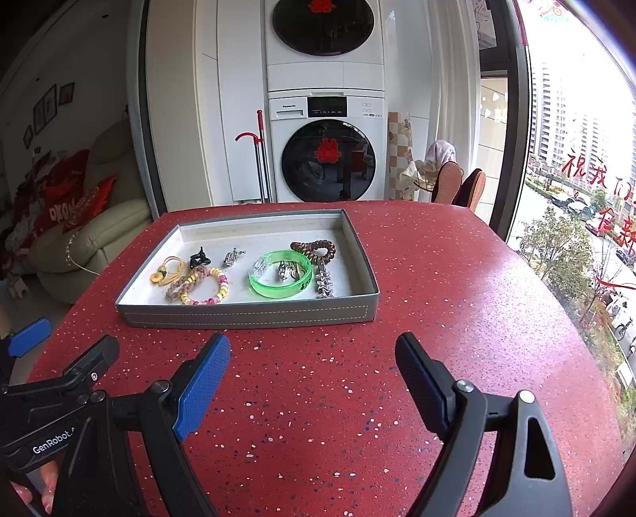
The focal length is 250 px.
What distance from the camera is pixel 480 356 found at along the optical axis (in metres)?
0.187

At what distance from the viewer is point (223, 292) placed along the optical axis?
0.884 feet

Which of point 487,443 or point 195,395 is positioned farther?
point 487,443

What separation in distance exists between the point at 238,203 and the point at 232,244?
1103 mm

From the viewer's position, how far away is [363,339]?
22.1cm

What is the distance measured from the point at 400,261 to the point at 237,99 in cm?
123.2

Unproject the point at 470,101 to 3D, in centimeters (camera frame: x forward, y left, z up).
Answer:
(72.4, -71.6, 76.7)

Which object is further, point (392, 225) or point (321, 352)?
point (392, 225)

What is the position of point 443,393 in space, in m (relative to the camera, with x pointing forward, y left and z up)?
(0.066, -0.044, -0.041)

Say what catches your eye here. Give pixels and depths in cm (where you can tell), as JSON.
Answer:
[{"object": "silver star chain", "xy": [324, 284]}, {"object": "yellow hair tie", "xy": [169, 269]}, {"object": "pink-and-yellow bead bracelet", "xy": [207, 287]}, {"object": "brown coil band", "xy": [314, 247]}, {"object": "silver charm", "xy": [233, 257], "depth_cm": 32.6}, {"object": "grey tray", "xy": [254, 316], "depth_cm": 22.4}]

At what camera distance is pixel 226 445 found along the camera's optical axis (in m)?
0.140

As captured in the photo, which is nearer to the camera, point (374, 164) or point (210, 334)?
point (210, 334)

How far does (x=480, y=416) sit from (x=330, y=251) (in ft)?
0.892

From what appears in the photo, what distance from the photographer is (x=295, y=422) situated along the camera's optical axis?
15.8cm

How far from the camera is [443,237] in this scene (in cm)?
37.9

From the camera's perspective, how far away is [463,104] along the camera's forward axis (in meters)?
0.760

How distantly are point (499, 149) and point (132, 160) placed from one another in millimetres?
2565

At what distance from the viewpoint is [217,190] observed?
1.112 m
